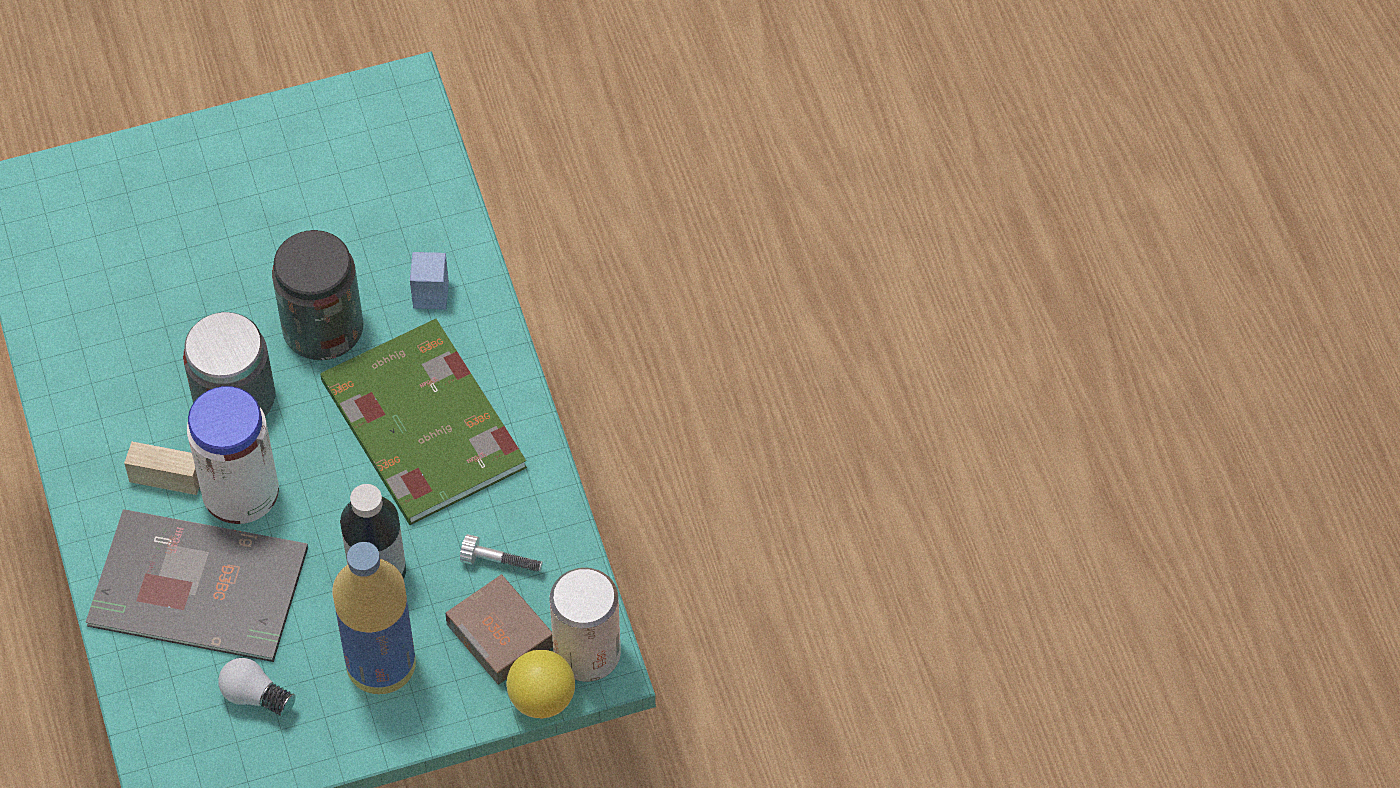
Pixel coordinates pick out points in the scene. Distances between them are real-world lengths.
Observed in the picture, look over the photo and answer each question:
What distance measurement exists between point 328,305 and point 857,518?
96.1 centimetres

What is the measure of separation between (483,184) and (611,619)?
1292mm

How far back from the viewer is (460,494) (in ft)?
12.133

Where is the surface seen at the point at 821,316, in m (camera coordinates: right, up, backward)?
(0.152, 0.097, -4.587)

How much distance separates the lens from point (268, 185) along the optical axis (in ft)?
12.806

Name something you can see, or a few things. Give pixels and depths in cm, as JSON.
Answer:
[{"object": "block", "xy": [161, 468], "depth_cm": 367.9}, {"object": "bulb", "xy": [253, 687], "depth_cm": 355.3}]

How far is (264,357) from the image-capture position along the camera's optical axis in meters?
3.689

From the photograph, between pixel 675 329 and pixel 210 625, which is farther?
pixel 675 329

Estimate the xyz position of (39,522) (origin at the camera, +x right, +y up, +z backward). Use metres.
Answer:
(-0.800, -0.156, -4.436)

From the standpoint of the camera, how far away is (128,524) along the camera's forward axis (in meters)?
3.679

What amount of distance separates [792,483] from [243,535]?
3.199 ft

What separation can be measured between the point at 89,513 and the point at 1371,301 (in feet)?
5.682

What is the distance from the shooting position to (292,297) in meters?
3.697

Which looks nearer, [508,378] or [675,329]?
[508,378]

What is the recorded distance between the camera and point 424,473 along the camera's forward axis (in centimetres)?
370.3

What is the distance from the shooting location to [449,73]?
4.781 metres

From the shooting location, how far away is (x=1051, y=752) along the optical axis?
14.028ft
